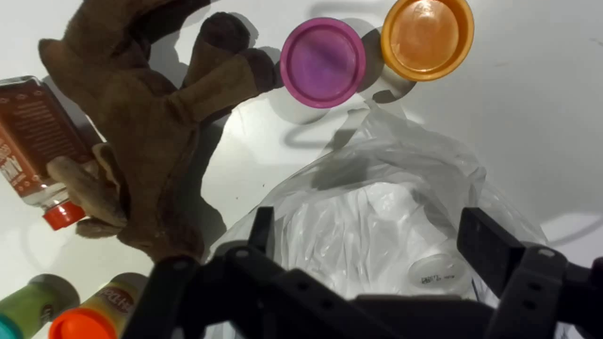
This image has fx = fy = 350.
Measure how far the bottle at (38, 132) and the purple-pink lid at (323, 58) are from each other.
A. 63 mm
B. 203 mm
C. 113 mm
B.
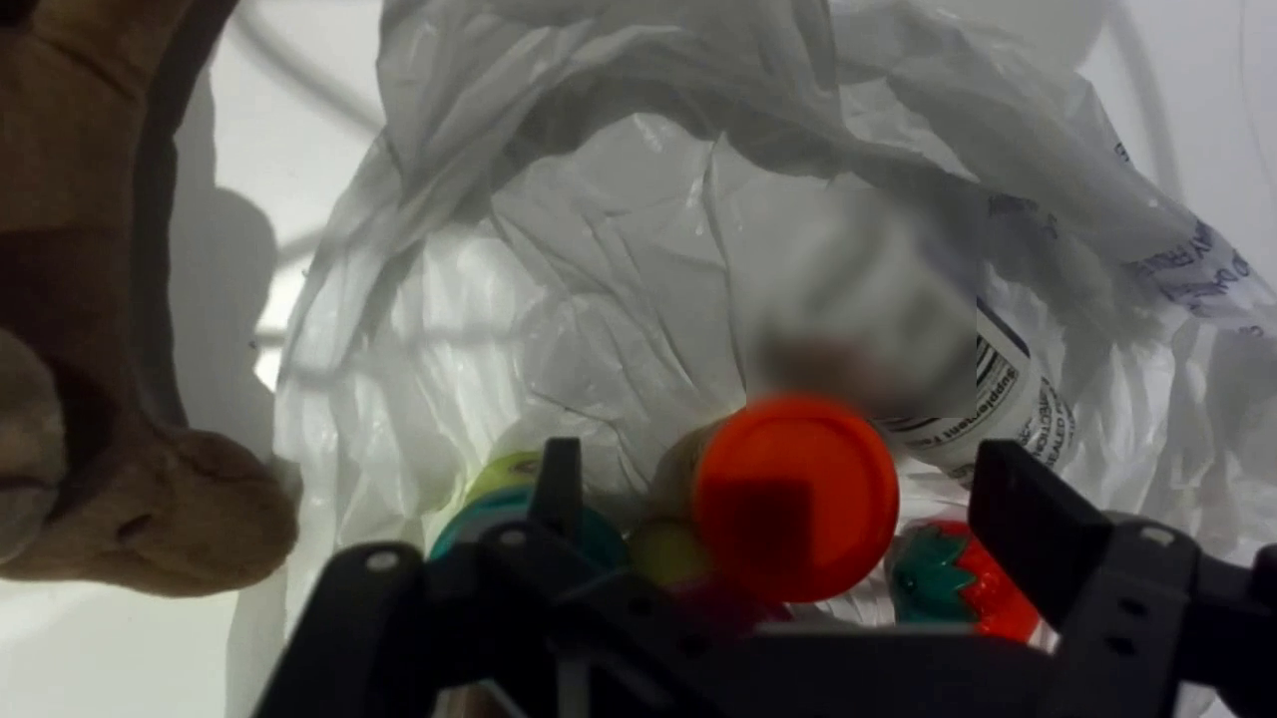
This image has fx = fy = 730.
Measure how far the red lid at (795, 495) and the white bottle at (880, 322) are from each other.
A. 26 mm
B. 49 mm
B.
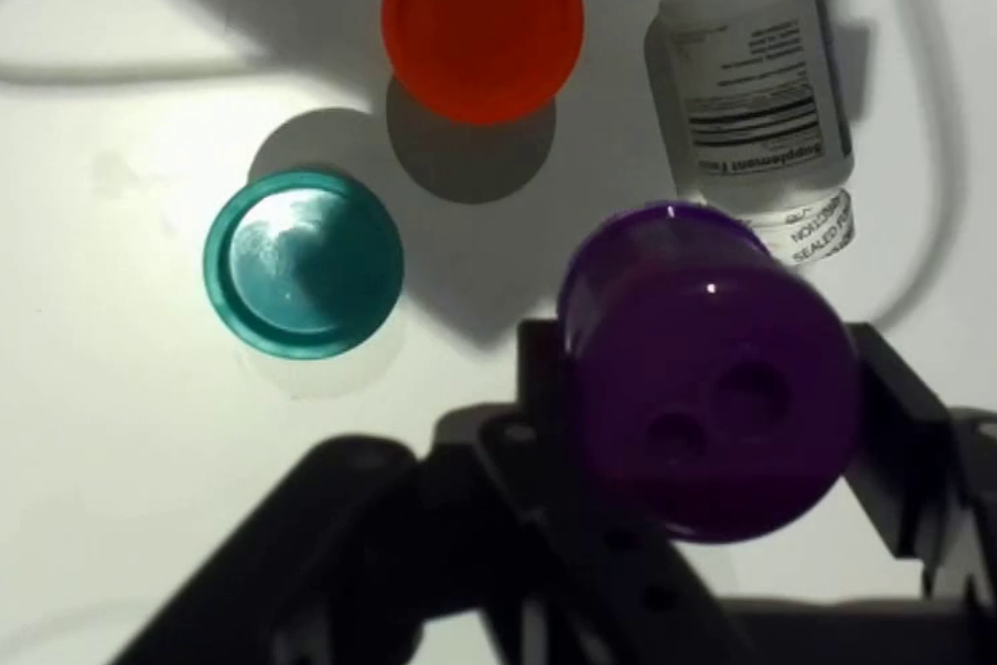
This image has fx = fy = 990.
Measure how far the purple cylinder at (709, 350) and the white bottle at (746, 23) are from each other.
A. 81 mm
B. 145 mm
B.
